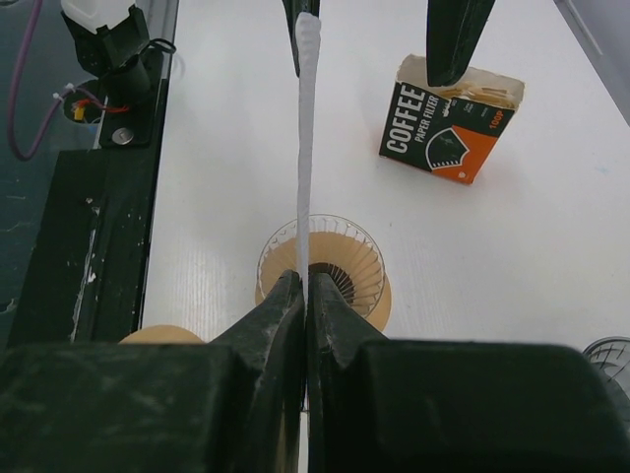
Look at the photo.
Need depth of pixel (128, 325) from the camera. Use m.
The camera is 0.427 m from pixel (128, 325).
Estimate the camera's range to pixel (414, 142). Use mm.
That's 496 mm.
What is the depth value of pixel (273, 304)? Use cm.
Approximately 10.6 cm.
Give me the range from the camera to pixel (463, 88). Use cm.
Close to 42.6 cm.
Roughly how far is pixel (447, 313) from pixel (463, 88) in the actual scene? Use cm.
roughly 25.4 cm
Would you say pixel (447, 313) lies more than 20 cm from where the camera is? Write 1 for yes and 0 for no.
1
